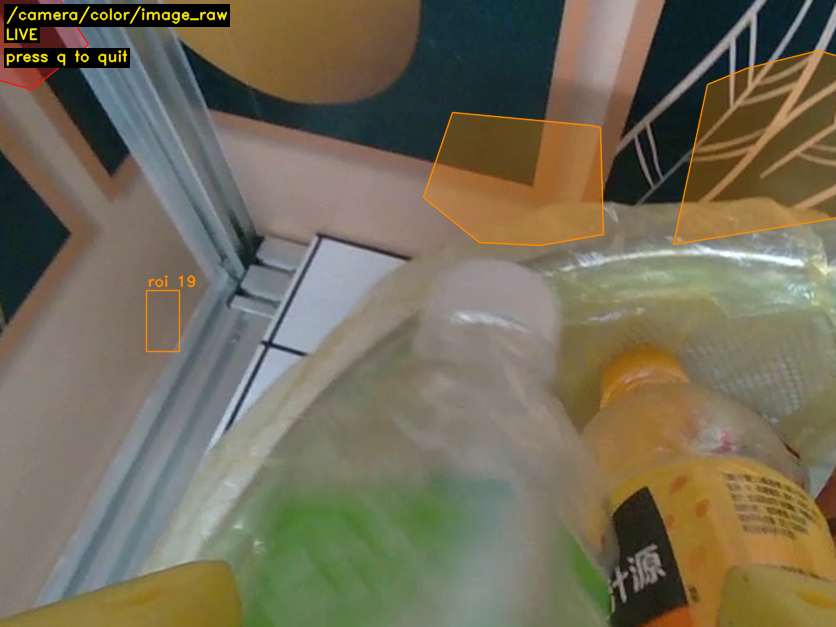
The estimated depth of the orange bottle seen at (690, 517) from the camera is 15 cm.
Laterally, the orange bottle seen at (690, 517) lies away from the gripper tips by 5 cm right.
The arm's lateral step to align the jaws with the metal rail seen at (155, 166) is 21 cm left.
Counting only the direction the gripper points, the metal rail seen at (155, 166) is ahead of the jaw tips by 36 cm.
